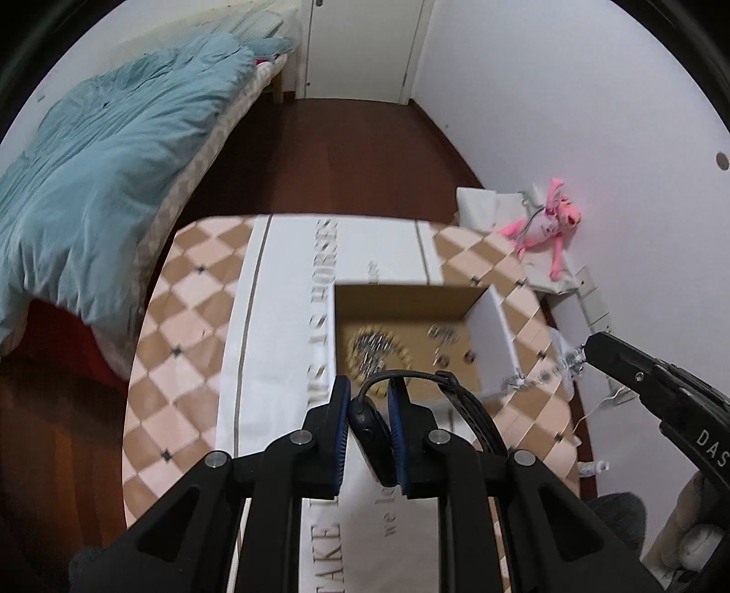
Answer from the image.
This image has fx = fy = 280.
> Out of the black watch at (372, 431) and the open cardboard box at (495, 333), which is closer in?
black watch
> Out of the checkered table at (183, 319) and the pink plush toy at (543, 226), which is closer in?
checkered table
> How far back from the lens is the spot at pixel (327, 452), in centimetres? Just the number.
7.5
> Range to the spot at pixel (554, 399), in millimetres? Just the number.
306
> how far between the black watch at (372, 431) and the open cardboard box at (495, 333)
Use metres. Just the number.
0.228
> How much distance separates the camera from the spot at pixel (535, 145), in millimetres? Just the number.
792
